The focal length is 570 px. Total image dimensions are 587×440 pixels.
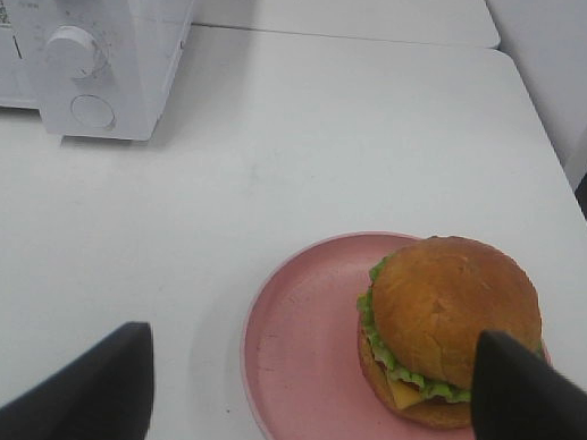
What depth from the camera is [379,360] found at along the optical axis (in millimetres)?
312

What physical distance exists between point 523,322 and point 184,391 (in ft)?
0.704

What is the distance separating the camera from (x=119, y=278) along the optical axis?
0.436 metres

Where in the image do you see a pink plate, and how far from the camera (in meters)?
(299, 388), 0.354 meters

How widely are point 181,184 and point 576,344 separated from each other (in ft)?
1.113

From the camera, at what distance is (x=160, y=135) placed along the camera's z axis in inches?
21.62

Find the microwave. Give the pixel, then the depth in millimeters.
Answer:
(106, 48), 452 millimeters

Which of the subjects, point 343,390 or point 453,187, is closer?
point 343,390

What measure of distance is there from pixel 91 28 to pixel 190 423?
29.7cm

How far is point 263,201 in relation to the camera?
0.490m

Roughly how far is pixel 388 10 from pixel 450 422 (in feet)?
1.810

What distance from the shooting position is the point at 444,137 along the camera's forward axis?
549 millimetres

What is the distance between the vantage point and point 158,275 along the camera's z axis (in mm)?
436

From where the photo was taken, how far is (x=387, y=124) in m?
0.564

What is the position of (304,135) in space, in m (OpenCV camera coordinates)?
(0.011, -0.082, 0.551)

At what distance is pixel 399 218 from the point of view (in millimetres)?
476

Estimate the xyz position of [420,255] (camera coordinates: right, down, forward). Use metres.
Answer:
(0.071, 0.020, 0.314)

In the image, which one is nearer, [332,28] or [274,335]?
[274,335]

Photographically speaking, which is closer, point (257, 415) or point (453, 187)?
point (257, 415)

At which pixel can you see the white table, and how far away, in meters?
[299, 137], 0.550 meters
